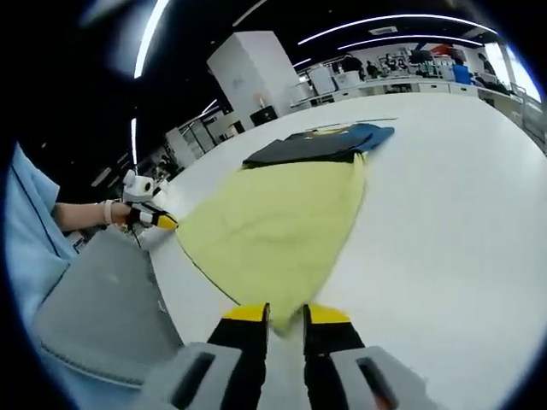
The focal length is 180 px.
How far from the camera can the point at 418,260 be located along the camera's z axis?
0.100m

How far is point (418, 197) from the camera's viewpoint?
140mm

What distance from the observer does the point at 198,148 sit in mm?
5583

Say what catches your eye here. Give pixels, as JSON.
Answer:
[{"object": "grey chair", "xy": [107, 299]}]

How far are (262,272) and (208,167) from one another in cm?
77.7

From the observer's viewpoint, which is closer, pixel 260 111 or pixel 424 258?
pixel 424 258

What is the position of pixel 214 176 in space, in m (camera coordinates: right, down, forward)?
(-0.224, -0.140, 0.554)

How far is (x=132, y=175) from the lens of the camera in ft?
1.020

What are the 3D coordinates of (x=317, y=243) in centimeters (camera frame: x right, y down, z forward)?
(3.1, 2.2, 15.5)

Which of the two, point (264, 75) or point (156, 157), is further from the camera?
point (156, 157)

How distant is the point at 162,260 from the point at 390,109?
70.1 cm

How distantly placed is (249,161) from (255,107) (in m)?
2.844

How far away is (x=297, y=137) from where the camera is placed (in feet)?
1.511

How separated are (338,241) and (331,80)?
99.70 inches

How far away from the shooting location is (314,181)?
9.46 inches

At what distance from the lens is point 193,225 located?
319 mm

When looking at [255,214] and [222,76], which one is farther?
[222,76]

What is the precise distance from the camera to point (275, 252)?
0.170m
